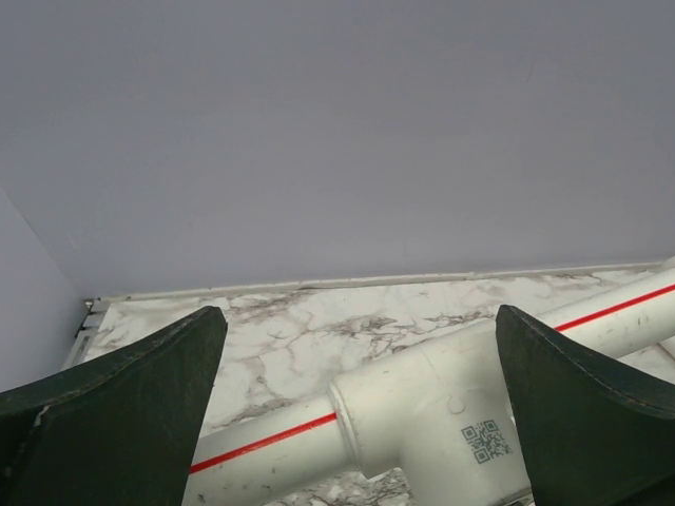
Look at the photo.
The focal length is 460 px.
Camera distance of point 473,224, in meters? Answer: I'd say 0.645 m.
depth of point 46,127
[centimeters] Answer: It's roughly 55.7 cm from the lens.
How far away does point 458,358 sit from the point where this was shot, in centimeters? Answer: Approximately 14.1 cm.
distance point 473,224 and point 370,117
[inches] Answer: Best guess: 8.8 in.
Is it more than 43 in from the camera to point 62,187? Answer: no
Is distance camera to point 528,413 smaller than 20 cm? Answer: yes
